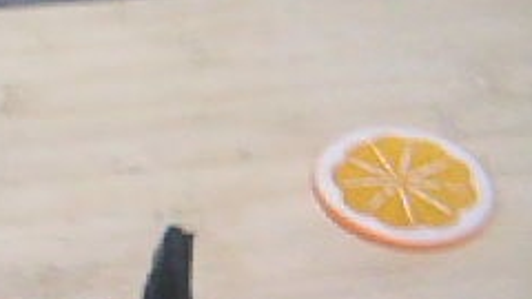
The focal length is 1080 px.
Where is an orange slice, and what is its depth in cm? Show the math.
Pixel: (395, 184)
Edges: (313, 176), (493, 198)
Apparent size = sqrt((493 - 313)^2 + (198 - 176)^2) = 181 px
Real size: about 5.8 cm
Distance = focal length * real size / apparent size = 1080 * 5.8 / 181 = 34.6 cm
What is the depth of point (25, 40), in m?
0.427
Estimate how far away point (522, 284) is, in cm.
32.7
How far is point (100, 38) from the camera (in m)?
0.427
